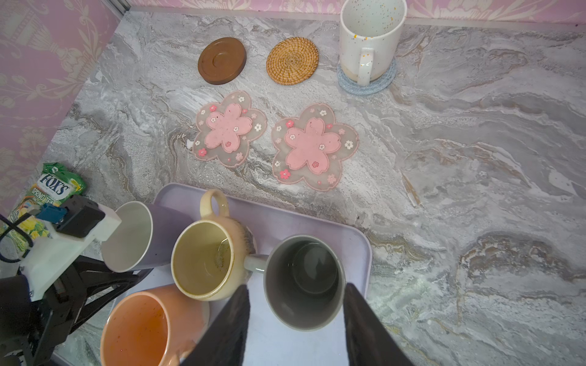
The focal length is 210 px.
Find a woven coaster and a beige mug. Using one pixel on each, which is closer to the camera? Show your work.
Woven coaster: at (294, 57), depth ~ 41.8 cm
Beige mug: at (212, 248), depth ~ 31.2 cm
Comparison: 31.2 < 41.8
Closer to the camera: beige mug
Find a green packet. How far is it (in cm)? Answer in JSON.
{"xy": [59, 183], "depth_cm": 42.4}
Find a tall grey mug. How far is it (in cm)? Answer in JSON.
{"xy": [302, 268], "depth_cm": 30.2}
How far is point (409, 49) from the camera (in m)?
0.38
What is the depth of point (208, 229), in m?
0.28
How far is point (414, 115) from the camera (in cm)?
34.3
